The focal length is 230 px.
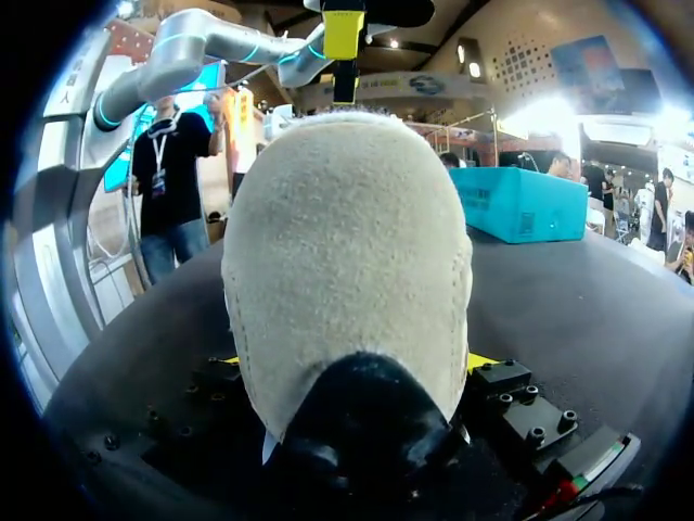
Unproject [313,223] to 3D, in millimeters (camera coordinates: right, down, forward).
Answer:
(-11, -10, 51)

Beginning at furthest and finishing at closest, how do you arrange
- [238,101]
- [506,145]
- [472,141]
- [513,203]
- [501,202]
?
[472,141], [506,145], [238,101], [501,202], [513,203]

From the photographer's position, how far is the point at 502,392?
6.1 cm

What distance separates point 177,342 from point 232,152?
4.936 m

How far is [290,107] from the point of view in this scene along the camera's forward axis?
1620 mm

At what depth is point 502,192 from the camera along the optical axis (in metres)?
0.357

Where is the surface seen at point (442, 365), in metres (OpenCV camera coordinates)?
(0.022, 0.027, 0.057)

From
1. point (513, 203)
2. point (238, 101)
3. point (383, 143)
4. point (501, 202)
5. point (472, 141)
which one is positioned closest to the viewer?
point (383, 143)

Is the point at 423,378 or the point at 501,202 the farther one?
the point at 501,202

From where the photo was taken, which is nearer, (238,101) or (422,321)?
(422,321)

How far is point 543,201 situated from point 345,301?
47.1 centimetres

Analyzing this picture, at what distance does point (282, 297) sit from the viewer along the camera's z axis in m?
0.052

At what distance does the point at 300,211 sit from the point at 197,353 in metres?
0.172

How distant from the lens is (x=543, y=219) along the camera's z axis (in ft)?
1.122

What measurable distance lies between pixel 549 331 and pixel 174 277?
0.515m

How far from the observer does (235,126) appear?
3612 mm

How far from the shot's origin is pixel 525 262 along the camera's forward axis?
27.8 cm

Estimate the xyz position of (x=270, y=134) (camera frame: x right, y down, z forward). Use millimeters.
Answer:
(-550, -796, 1119)

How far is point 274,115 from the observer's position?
114.0cm

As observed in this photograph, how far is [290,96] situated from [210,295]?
23.420ft

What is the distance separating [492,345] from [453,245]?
0.127 meters

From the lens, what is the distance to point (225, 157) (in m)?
3.473

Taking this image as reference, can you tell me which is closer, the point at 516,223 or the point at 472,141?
the point at 516,223
